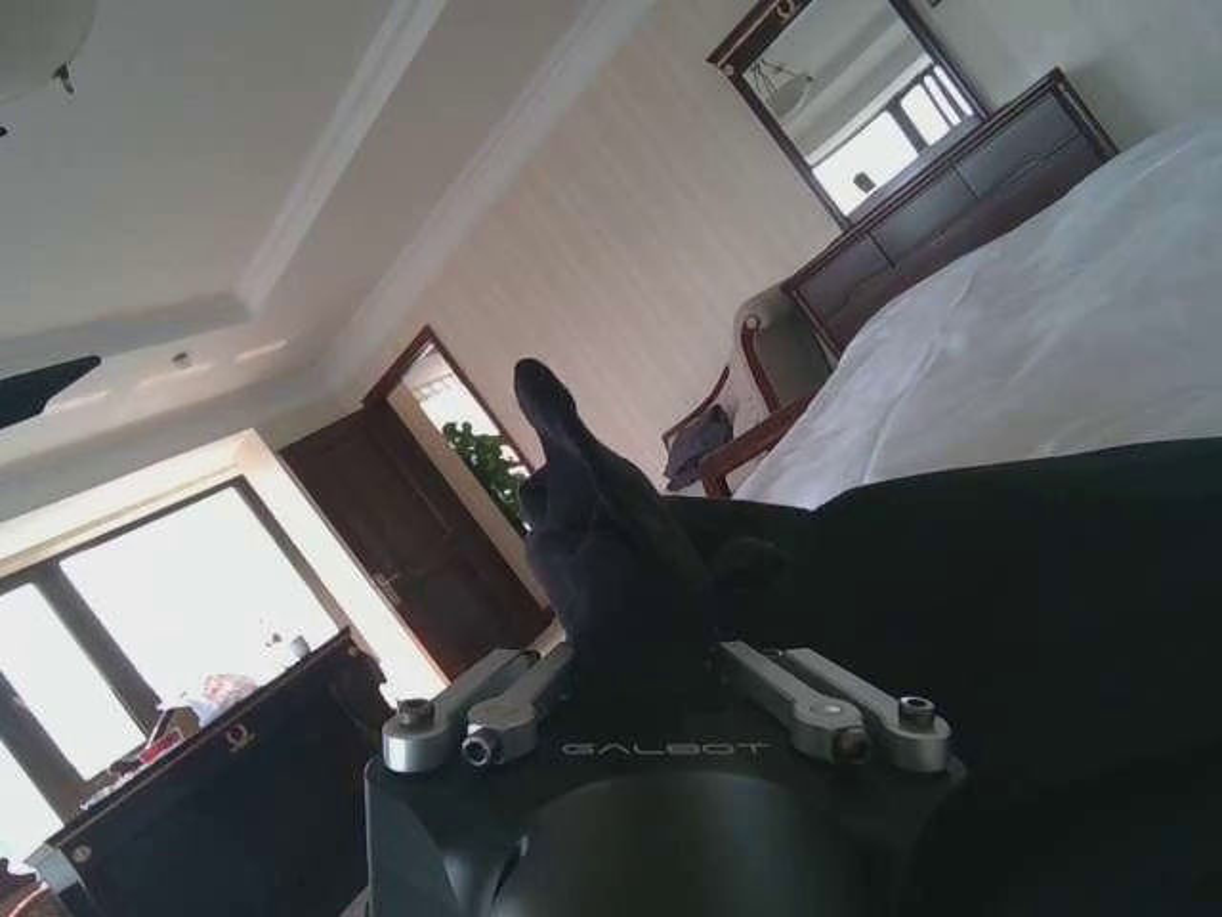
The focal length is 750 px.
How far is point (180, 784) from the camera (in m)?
2.522
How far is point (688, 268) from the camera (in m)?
3.770
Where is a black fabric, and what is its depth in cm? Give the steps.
Location: (711, 430)
Edges: (669, 478), (724, 412)
Apparent span = √((724 − 669)² + (478 − 412)²) = 86 px
Actual span ≈ 40.8 cm
Depth = focal length × actual span / apparent span = 750 × 40.8 / 86 = 355.8 cm
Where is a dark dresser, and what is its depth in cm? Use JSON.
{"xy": [243, 822], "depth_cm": 258.2}
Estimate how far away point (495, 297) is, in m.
4.411
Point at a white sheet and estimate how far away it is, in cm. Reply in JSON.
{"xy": [1072, 339], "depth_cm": 46.1}
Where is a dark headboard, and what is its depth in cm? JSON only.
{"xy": [1041, 144], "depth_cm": 250.2}
